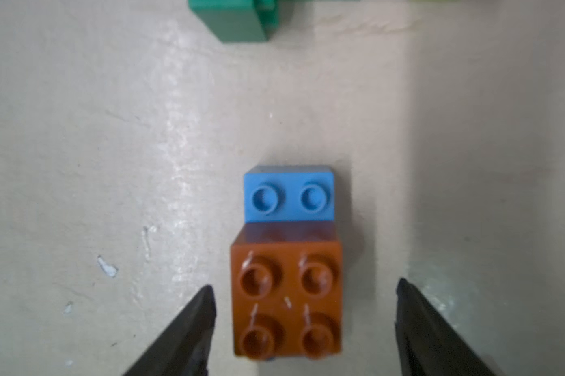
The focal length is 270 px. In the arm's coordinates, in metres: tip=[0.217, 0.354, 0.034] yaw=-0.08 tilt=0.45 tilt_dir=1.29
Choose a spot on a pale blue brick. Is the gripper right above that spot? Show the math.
Pale blue brick: at (288, 197)
Spot straight below the gripper: (309, 307)
Error right in the image ~ -0.007 m
Error up in the image ~ 0.037 m
Image right, in the arm's axes = (cos(yaw), sin(yaw)) = (cos(-0.08), sin(-0.08)) = (0.997, -0.080)
Image up, in the arm's axes = (-sin(yaw), cos(yaw)) = (0.080, 0.997)
Move = error right * image right + error up * image up = -0.007 * (0.997, -0.080) + 0.037 * (0.080, 0.997) = (-0.004, 0.037) m
New position = tip + move = (0.217, 0.354) + (-0.004, 0.037) = (0.213, 0.391) m
Distance to move = sqrt((-0.004)**2 + 0.037**2) = 0.037 m
Lined up (within 0.02 m)? 0.037 >= 0.02, so no
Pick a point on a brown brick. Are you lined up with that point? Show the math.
Brown brick: at (287, 297)
Spot straight below the gripper: (309, 307)
Error right in the image ~ -0.008 m
Error up in the image ~ 0.012 m
Image right, in the arm's axes = (cos(yaw), sin(yaw)) = (cos(-0.08), sin(-0.08)) = (0.997, -0.080)
Image up, in the arm's axes = (-sin(yaw), cos(yaw)) = (0.080, 0.997)
Move = error right * image right + error up * image up = -0.008 * (0.997, -0.080) + 0.012 * (0.080, 0.997) = (-0.007, 0.013) m
New position = tip + move = (0.217, 0.354) + (-0.007, 0.013) = (0.210, 0.367) m
Distance to move = sqrt((-0.007)**2 + 0.013**2) = 0.015 m
Lined up (within 0.02 m)? 0.015 < 0.02, so yes
